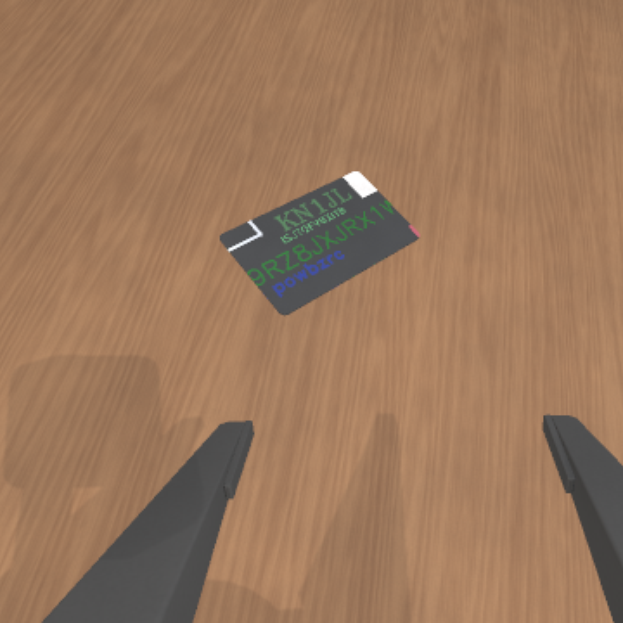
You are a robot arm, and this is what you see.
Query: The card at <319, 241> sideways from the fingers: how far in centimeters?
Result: Left by 3.7 cm.
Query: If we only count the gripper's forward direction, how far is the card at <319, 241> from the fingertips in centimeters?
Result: 15.6 cm.
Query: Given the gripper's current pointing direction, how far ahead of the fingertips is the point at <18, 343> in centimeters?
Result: 8.8 cm.
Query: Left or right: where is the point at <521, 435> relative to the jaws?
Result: Right.
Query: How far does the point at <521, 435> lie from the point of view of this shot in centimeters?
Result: 25.3 cm.
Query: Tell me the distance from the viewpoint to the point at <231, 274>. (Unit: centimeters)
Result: 26.8 cm.
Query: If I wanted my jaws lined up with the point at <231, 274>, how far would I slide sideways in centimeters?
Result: Left by 7.5 cm.
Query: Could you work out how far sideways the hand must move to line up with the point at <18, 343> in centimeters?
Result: Left by 15.1 cm.
